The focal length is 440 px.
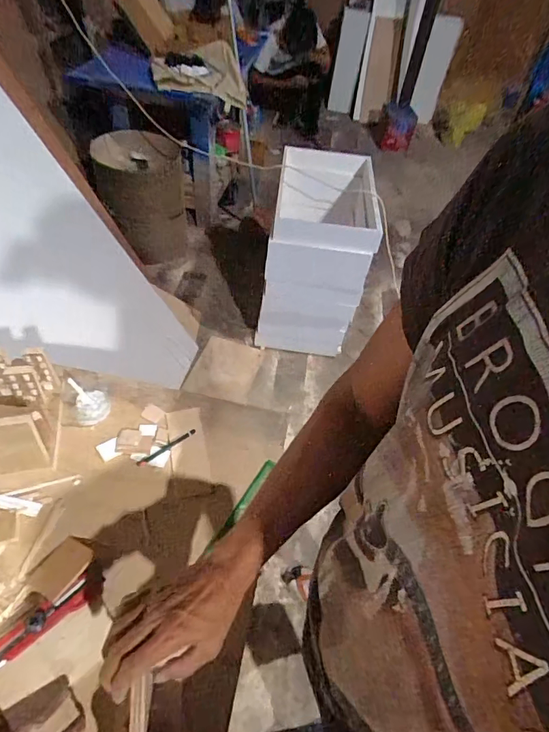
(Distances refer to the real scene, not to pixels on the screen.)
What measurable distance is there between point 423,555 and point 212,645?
10.91 inches

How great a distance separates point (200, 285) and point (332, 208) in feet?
2.713

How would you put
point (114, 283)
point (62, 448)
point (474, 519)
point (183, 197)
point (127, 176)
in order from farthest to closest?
point (183, 197) → point (127, 176) → point (114, 283) → point (62, 448) → point (474, 519)

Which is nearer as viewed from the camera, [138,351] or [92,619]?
[92,619]

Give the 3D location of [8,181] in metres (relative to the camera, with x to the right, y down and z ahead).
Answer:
(-0.909, -0.630, 1.507)

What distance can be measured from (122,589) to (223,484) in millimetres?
200

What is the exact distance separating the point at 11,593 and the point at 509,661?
589 mm

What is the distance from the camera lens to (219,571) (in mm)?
466

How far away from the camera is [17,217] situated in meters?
1.561

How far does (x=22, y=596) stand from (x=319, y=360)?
146.4 centimetres

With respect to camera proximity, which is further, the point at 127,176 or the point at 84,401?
the point at 127,176

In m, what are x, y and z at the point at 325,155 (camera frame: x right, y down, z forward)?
(0.215, -0.889, 1.864)

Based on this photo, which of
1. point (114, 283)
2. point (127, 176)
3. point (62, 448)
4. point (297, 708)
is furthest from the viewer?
point (127, 176)

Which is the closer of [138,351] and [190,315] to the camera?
[138,351]

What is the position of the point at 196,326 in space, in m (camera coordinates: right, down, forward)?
(-0.360, -0.184, 2.033)

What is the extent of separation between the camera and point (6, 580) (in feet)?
1.869

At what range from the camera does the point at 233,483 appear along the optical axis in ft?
2.303

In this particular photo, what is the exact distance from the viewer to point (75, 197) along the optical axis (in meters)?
1.648

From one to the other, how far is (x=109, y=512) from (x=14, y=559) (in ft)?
0.416

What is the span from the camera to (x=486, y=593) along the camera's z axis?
224mm

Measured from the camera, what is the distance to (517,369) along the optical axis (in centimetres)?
22.2

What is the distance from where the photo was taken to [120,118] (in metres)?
2.489

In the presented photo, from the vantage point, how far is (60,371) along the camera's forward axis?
31.36 inches
